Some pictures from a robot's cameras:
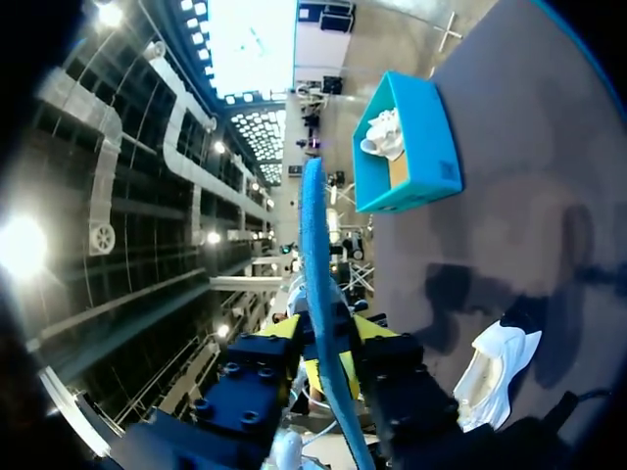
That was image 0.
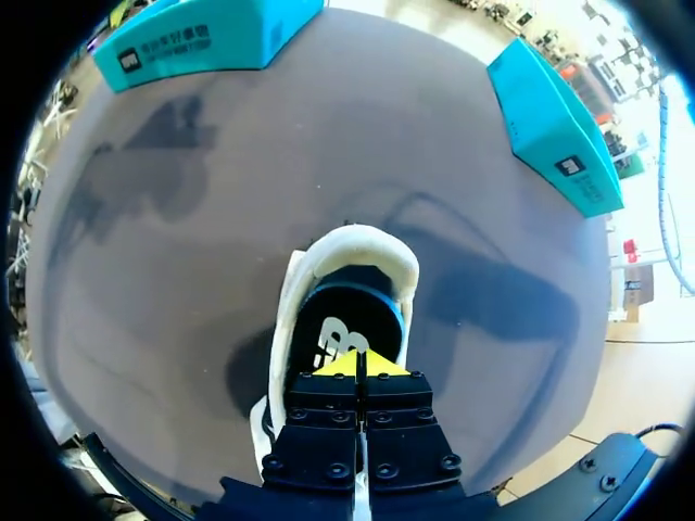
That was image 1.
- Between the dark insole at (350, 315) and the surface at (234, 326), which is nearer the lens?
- The dark insole at (350, 315)
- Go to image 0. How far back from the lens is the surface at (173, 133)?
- 362cm
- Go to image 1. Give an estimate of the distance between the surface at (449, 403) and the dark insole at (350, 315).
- 21cm
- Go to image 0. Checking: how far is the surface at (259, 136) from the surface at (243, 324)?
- 700cm
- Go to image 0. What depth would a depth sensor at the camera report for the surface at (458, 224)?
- 39cm
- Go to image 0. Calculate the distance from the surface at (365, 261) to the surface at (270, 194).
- 500cm
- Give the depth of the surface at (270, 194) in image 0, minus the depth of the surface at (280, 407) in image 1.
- 706cm
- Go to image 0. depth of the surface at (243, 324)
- 682cm
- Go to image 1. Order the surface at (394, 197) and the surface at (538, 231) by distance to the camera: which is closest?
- The surface at (394, 197)
